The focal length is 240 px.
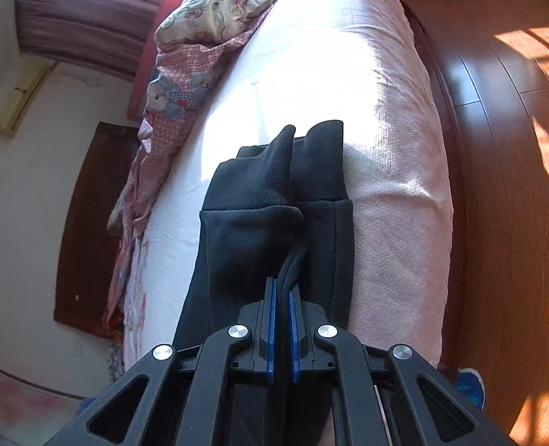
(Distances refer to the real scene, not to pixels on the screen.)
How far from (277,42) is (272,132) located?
0.19 metres

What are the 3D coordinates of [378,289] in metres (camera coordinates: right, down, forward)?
(0.059, 0.038, 0.125)

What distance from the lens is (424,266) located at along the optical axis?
13.3cm

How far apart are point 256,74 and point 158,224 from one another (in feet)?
1.52

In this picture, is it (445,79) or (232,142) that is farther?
(445,79)

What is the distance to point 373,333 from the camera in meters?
0.12

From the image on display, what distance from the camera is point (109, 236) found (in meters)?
1.66

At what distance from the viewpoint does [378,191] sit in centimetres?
13.6

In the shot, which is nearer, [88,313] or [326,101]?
[326,101]

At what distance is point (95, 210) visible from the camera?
1.62 metres

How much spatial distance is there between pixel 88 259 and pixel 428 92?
221.1 cm

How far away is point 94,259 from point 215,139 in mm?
1904

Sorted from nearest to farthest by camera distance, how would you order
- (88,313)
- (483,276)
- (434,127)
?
1. (434,127)
2. (483,276)
3. (88,313)

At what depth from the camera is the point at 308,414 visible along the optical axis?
4.16 inches

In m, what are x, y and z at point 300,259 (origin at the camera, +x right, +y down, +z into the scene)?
(0.013, 0.019, 0.121)

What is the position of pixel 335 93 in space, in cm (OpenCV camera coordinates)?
(4.8, -10.4, 17.0)

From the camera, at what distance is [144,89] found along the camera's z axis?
1.32m

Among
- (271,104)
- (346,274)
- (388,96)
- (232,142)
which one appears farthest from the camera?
(232,142)

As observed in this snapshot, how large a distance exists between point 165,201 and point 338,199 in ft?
1.81

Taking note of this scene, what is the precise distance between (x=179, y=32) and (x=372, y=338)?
639mm

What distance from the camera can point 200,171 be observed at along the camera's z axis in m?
0.36

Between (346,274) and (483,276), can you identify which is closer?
(346,274)

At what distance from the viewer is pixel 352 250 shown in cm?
12.8
